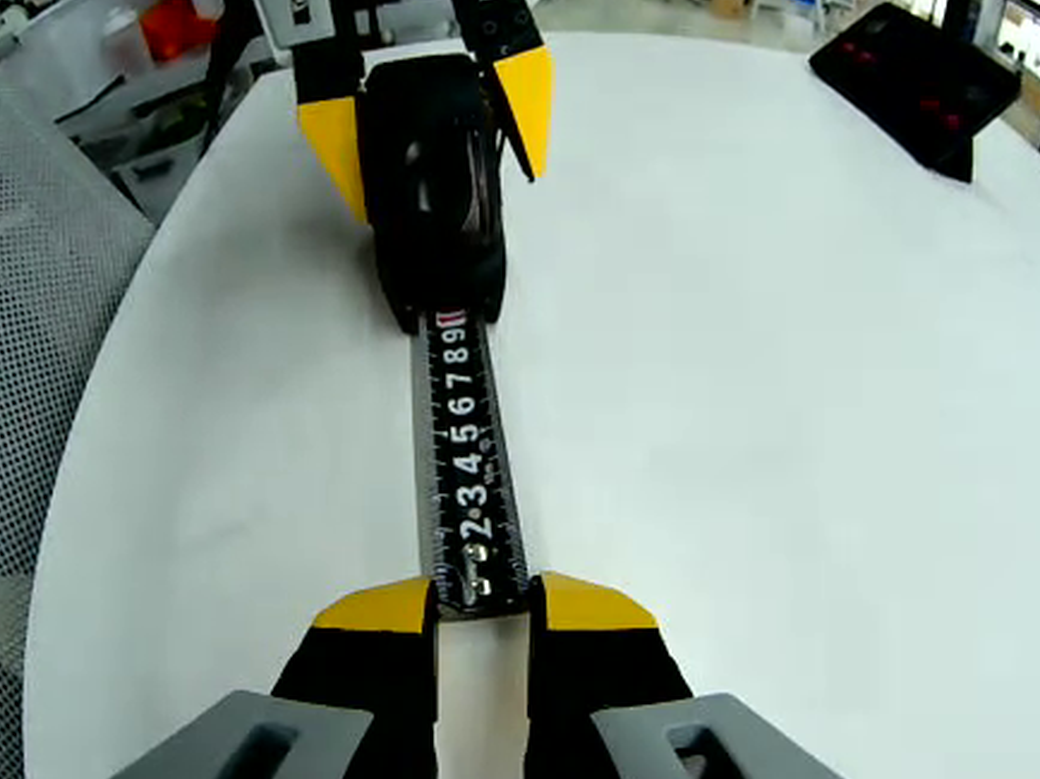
[request] Looking at the tape measure at (475, 557), how wide is it in m? Number only.
[reply] 0.024
